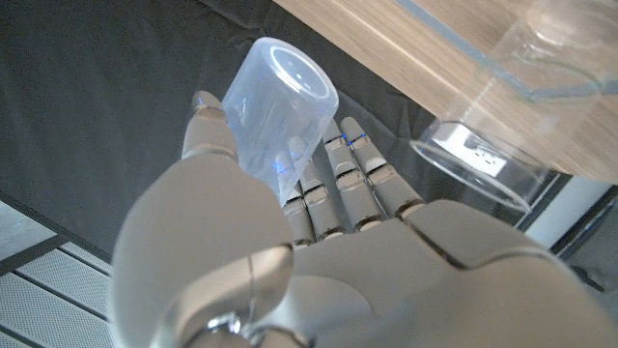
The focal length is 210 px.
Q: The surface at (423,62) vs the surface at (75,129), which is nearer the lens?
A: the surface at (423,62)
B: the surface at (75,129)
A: A: the surface at (423,62)
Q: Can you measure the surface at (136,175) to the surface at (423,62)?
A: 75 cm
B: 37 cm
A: A: 75 cm
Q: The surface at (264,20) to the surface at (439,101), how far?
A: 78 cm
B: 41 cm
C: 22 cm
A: B: 41 cm
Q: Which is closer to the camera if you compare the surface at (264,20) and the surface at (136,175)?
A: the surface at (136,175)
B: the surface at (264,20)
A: B: the surface at (264,20)
